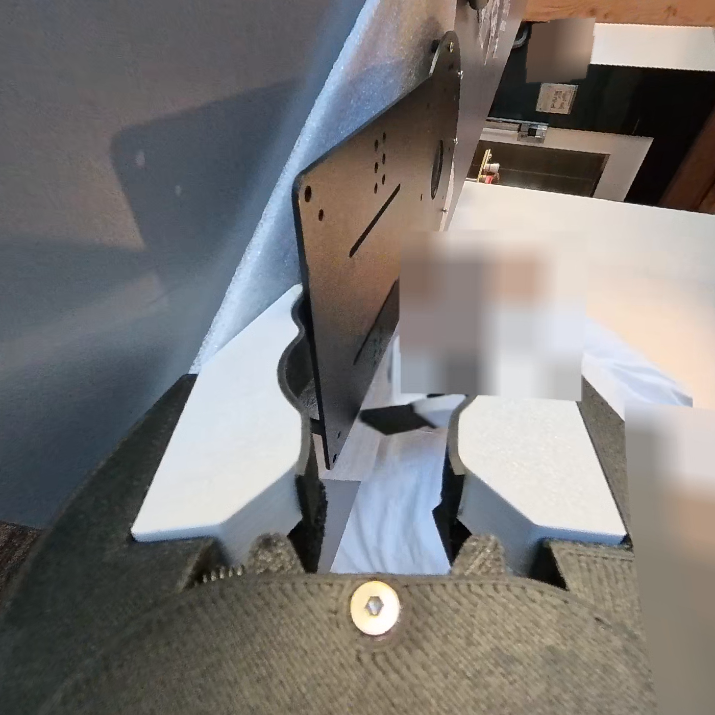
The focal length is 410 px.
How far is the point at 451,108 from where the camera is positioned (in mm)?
270

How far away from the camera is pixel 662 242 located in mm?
2823

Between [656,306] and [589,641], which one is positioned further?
[656,306]

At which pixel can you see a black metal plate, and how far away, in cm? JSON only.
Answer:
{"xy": [374, 212], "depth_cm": 15.2}

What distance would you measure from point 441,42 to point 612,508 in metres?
0.254

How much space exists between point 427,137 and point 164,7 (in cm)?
16.5

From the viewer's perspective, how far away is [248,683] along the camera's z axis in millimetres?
49

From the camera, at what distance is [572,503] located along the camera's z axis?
2.58 inches

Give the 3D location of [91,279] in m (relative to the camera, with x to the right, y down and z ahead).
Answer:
(-0.050, -0.016, 0.081)

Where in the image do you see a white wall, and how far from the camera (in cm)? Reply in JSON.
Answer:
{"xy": [639, 281], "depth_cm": 268.4}

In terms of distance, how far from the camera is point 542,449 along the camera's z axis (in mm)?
74

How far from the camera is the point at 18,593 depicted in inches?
2.44

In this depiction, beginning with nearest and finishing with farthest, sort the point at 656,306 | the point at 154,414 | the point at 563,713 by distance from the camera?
the point at 563,713 < the point at 154,414 < the point at 656,306

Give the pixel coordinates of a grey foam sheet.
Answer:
(374, 97)

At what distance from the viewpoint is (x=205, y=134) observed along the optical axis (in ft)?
0.315

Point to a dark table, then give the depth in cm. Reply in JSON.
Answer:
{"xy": [109, 44], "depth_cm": 7.1}

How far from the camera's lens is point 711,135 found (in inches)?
163.75

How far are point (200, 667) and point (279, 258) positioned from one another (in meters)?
0.109

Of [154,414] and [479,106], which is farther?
[479,106]

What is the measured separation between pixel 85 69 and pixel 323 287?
0.235ft

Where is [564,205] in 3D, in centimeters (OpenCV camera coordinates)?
(170.8, -126.5, 313.8)
